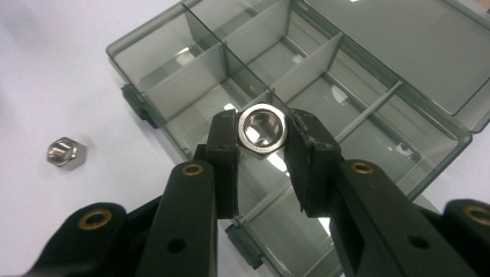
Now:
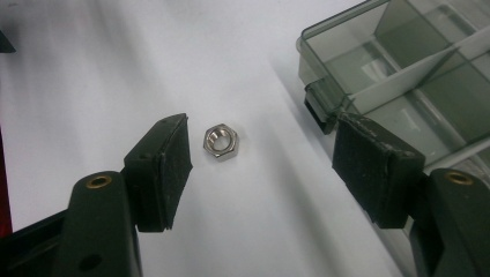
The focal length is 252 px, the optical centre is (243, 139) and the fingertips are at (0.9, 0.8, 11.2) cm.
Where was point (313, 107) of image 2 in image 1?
[135, 108]
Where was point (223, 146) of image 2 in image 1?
[67, 156]
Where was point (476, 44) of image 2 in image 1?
[245, 41]
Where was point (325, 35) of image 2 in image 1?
[136, 47]
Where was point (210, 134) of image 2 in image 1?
[53, 148]
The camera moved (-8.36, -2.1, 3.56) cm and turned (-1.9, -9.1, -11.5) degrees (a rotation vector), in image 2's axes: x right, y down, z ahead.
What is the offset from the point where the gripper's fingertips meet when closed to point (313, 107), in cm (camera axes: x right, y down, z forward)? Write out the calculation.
Same point in image 1: (135, 108)
Lens distortion: small
Without the rotation = (135, 108) rotated by (1.9, 9.1, 11.5) degrees = (188, 85)
Parallax in x = 188 − 313 = -125 px
Pixels from centre = 188 − 243 = -55 px
Depth = (focal length × move right − pixels from centre × move ahead) / parallax = (252 × (-8.36) − (-55) × 3.56) / (-125) = (-2106.72 − (-195.8)) / (-125) = -1910.92 / (-125) = 15.3 cm
Right of the camera = (x − centre x) × depth / focal length = (313 − 243) × 15.3 / 252 = 4.2 cm
Down from the camera = (y − centre y) × depth / focal length = (107 − 139) × 15.3 / 252 = -1.9 cm
Offset = (right, down, depth) − fingertips = (4.2, -1.9, 15.3) − (0.9, 0.8, 11.2) = (3.3, -2.7, 4.1) cm
Between the fingers? no
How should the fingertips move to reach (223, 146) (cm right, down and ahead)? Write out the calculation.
Same point in image 1: (67, 156)
Lens distortion: small
Without the rotation = (67, 156) rotated by (1.9, 9.1, 11.5) degrees = (122, 118)
Parallax in x = 122 − 223 = -101 px
Pixels from centre = 122 − 243 = -121 px
Depth = (focal length × move right − pixels from centre × move ahead) / parallax = (252 × (-8.36) − (-121) × 3.56) / (-101) = (-2106.72 − (-430.76)) / (-101) = -1675.96 / (-101) = 16.6 cm
Right of the camera = (x − centre x) × depth / focal length = (223 − 243) × 16.6 / 252 = -1.3 cm
Down from the camera = (y − centre y) × depth / focal length = (146 − 139) × 16.6 / 252 = 0.5 cm
Offset = (right, down, depth) − fingertips = (-1.3, 0.5, 16.6) − (0.9, 0.8, 11.2) = (-2.2, -0.3, 5.4) cm
Between the fingers? no
